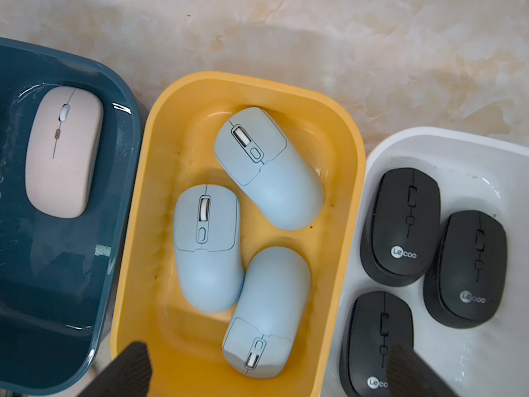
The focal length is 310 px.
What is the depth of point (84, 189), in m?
0.268
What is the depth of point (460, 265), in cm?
26.3
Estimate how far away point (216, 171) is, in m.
0.294
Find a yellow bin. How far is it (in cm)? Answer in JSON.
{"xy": [199, 391], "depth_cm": 26.0}
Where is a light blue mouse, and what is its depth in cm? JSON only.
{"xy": [209, 208], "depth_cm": 26.6}
